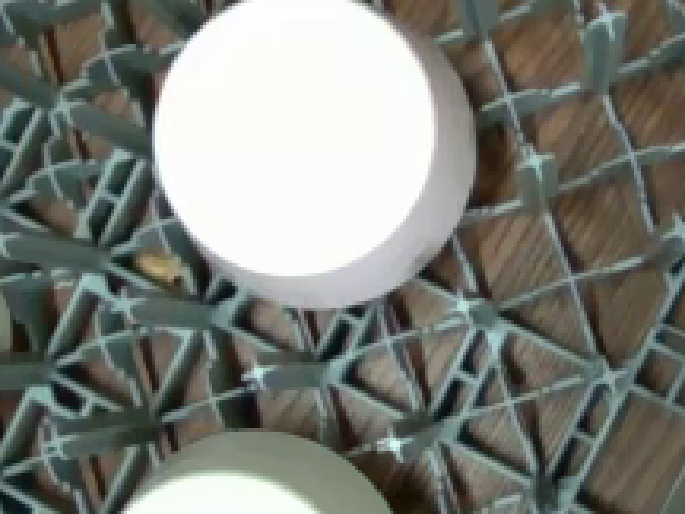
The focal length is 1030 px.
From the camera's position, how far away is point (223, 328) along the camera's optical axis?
0.433m

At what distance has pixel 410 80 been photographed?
0.346 metres

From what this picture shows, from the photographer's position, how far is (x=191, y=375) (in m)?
0.441

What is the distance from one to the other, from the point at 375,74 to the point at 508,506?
0.181 metres

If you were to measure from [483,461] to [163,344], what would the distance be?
144 millimetres

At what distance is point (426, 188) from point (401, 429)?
0.361 feet

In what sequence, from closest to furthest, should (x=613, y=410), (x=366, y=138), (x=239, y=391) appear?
(x=366, y=138)
(x=613, y=410)
(x=239, y=391)

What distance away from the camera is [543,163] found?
1.237 ft

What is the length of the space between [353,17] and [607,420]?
0.183 m

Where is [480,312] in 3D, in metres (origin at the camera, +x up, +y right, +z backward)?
(-0.022, 0.056, -0.410)

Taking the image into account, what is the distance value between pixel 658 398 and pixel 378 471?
11.6 cm

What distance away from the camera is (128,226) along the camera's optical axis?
0.448 m

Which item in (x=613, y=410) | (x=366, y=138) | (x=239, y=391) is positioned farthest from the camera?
(x=239, y=391)

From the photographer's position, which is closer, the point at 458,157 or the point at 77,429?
the point at 458,157

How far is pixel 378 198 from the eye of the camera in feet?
1.133

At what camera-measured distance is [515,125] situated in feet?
1.383

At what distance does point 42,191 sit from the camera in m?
0.452

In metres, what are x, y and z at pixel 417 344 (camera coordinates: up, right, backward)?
(-0.036, 0.031, -0.419)

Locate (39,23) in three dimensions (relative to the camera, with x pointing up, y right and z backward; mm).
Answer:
(100, -129, -458)

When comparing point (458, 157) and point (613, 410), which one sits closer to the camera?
point (458, 157)

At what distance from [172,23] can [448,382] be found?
0.188 m

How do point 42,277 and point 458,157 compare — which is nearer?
point 458,157

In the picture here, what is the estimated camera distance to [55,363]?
1.448 ft
